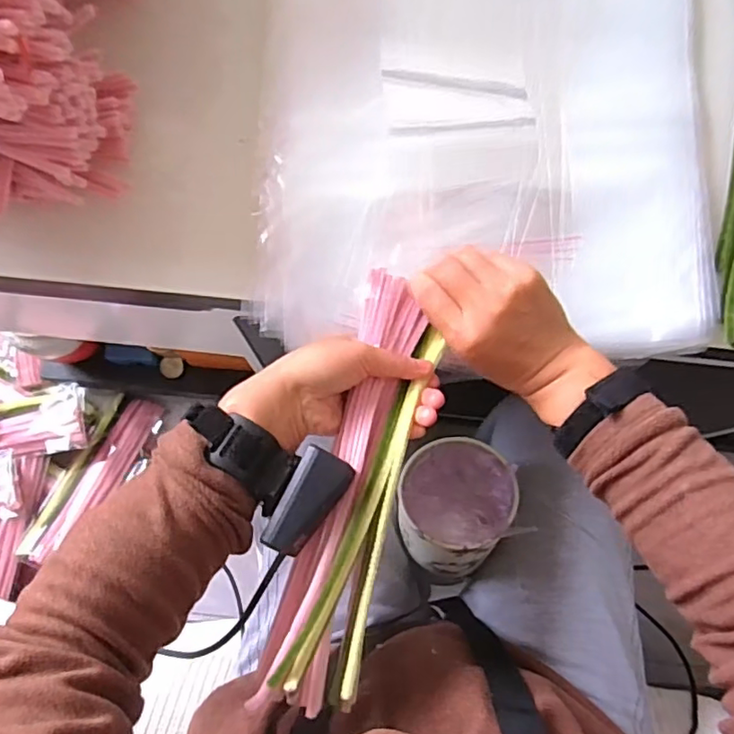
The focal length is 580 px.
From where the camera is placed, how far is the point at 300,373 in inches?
14.85

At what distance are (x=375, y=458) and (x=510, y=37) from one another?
13.32 inches

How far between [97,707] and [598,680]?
0.413 meters

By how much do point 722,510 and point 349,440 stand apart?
22.3cm

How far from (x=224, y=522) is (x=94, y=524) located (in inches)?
2.78

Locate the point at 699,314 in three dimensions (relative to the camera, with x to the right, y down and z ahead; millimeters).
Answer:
(239, -30, 438)

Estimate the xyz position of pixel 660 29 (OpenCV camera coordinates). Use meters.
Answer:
(0.221, -0.243, 0.504)

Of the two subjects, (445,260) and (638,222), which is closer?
(445,260)

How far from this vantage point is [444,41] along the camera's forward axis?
1.631ft

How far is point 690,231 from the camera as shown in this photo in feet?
1.488

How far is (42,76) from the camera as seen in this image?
380 mm

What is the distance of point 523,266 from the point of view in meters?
0.381

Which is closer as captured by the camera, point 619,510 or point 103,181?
point 619,510

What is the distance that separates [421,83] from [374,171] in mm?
77

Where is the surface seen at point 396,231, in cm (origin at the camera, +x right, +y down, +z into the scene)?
(2.1, -9.1, 46.0)

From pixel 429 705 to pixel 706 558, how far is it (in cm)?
19.9

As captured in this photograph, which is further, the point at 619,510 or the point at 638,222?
the point at 638,222

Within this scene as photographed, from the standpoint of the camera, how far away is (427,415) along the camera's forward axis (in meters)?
0.398

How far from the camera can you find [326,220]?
0.459m

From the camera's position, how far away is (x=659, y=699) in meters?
0.608

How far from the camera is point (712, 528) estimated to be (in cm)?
31.0
